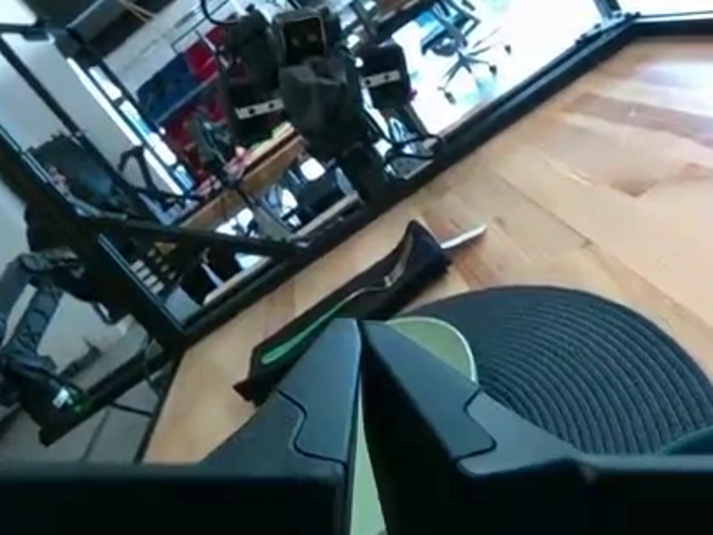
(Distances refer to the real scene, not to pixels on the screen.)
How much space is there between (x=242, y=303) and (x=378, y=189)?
25.0 centimetres

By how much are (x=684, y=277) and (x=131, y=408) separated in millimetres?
741

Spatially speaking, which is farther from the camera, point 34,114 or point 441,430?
point 34,114

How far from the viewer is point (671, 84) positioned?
554 millimetres

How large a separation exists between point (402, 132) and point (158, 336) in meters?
0.445

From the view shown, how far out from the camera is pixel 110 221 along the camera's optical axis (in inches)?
28.63

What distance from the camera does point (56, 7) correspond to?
4.717m

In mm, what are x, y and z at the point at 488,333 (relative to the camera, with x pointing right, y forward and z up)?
(94, 414, -47)

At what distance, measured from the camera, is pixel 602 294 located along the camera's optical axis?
1.236ft

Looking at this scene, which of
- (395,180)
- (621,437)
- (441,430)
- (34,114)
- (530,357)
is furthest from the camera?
(34,114)

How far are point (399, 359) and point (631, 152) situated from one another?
0.487 m

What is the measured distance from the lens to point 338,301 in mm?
610

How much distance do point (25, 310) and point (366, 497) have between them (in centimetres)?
70.2

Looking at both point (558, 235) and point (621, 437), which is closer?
point (621, 437)

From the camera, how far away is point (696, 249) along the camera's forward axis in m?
0.359

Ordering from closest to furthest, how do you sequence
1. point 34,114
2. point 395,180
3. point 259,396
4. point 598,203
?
point 598,203
point 259,396
point 395,180
point 34,114

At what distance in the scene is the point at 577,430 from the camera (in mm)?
303

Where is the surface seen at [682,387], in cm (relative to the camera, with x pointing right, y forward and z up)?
(15.9, 28.8, -5.9)

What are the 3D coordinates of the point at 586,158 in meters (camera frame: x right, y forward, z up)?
(0.213, 0.539, 0.102)

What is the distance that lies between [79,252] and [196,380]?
230mm

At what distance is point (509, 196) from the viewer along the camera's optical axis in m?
0.574

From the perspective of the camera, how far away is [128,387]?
831 mm

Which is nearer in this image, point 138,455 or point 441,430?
point 441,430
